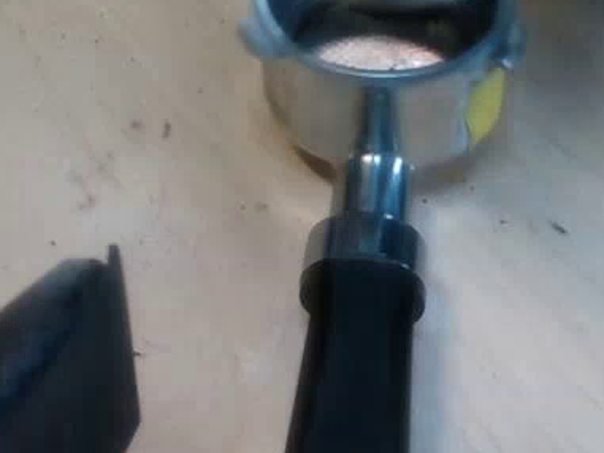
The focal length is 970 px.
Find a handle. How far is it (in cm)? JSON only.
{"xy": [347, 439], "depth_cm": 16.7}
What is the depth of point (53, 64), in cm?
24.6
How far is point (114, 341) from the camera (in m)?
0.105
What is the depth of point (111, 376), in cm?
10.5
